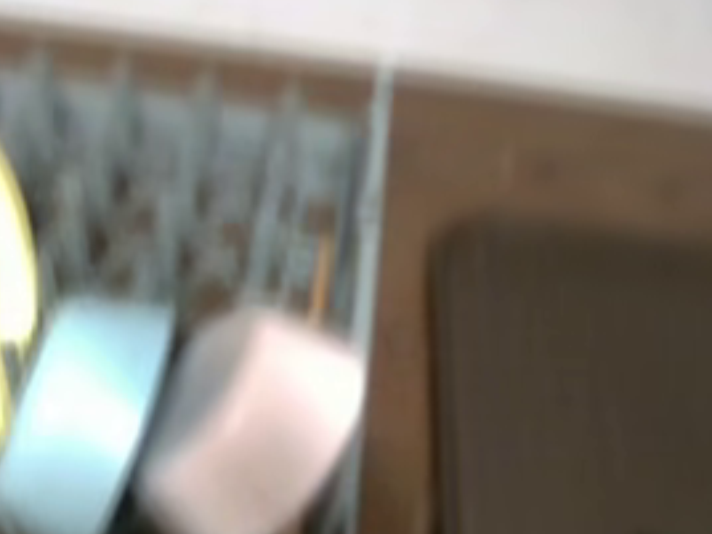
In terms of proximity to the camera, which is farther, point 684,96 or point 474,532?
point 684,96

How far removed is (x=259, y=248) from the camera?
0.521 metres

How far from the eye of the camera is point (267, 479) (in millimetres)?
336

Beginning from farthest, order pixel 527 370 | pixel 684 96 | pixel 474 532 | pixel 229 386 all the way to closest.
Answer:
pixel 684 96 → pixel 527 370 → pixel 474 532 → pixel 229 386

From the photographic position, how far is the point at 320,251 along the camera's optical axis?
1.795 ft

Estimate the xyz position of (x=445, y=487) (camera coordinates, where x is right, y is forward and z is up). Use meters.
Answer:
(0.045, 0.469, -0.117)

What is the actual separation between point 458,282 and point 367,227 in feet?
0.453

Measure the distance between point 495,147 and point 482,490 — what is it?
0.952 feet

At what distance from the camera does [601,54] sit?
70.6 cm

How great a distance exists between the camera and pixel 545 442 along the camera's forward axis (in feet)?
1.650

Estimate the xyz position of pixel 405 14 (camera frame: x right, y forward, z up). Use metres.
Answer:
(0.035, 0.683, 0.195)

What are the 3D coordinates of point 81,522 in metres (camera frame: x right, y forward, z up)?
(-0.107, 0.322, -0.099)

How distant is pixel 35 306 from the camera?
0.434 m

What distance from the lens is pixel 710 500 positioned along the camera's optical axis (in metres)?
0.496

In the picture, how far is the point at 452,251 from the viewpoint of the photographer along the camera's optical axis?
588 mm

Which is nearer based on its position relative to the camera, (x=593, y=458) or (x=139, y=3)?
(x=593, y=458)

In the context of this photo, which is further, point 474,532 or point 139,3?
point 139,3

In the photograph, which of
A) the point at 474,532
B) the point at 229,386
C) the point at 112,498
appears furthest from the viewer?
the point at 474,532

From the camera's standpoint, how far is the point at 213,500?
33.8 cm

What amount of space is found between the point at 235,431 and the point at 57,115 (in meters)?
0.339

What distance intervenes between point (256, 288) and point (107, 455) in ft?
0.673

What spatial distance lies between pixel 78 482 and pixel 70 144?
32.3 cm

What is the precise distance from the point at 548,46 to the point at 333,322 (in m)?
0.335
